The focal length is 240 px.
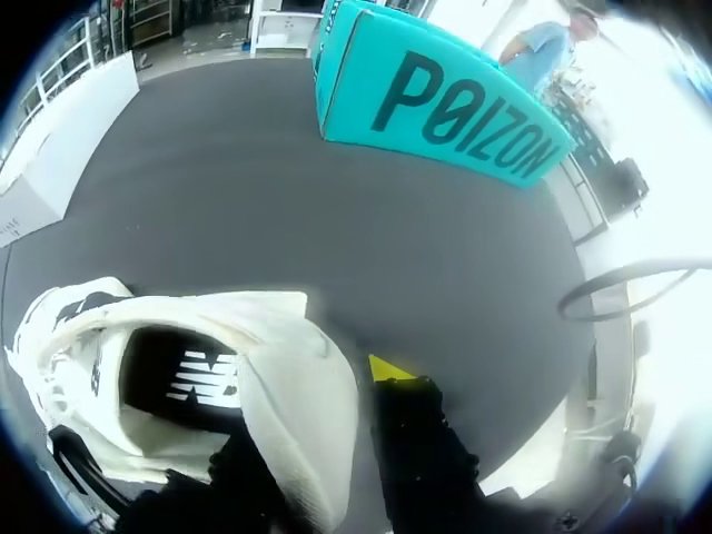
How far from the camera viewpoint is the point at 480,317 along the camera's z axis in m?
0.21

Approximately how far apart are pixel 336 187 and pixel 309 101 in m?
0.16

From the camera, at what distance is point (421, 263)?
21.0 centimetres

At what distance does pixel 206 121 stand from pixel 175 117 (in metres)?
0.06

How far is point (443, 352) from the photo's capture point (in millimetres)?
186

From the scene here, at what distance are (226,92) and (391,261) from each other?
32.4 cm

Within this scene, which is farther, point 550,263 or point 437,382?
point 550,263

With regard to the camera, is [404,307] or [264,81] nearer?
[404,307]

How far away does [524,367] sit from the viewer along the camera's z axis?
208mm

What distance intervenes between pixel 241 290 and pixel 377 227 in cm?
12.8

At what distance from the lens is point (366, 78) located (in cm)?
16.0

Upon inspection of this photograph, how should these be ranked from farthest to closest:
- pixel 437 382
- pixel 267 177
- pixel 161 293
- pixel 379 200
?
pixel 379 200 → pixel 267 177 → pixel 437 382 → pixel 161 293

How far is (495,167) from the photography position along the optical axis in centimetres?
28.5

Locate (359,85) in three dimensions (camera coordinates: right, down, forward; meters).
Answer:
(0.010, -0.168, 0.167)

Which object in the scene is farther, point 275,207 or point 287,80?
point 287,80

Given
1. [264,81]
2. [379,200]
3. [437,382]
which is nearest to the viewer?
[437,382]

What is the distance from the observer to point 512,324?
0.22 m

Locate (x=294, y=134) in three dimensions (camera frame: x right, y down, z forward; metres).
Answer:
(-0.061, -0.150, 0.227)

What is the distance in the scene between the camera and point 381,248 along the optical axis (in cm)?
20.3

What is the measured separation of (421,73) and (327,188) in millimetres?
147

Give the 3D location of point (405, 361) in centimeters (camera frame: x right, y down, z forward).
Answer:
(4.5, 7.4, 17.4)

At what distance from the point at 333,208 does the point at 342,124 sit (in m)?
0.10

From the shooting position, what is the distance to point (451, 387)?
176 mm
